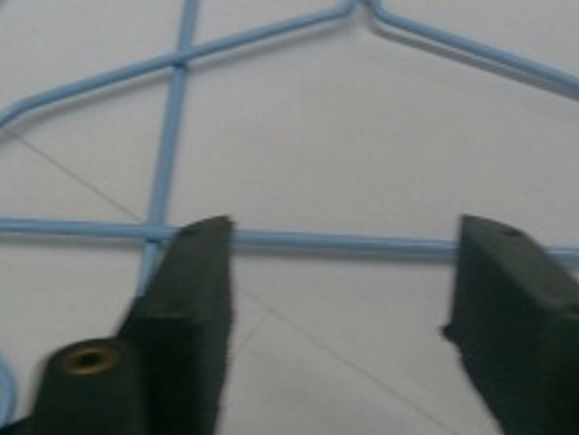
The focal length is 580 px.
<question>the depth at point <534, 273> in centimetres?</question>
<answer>Around 8.0 centimetres.</answer>
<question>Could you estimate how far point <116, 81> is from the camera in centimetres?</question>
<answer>The camera is 22.1 centimetres from point <116, 81>.</answer>
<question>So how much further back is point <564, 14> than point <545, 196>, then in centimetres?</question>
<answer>Point <564, 14> is farther by 4.1 centimetres.</answer>
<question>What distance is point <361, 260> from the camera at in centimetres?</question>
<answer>I'd say 17.9 centimetres.</answer>
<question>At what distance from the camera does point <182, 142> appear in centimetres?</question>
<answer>Roughly 20.5 centimetres.</answer>
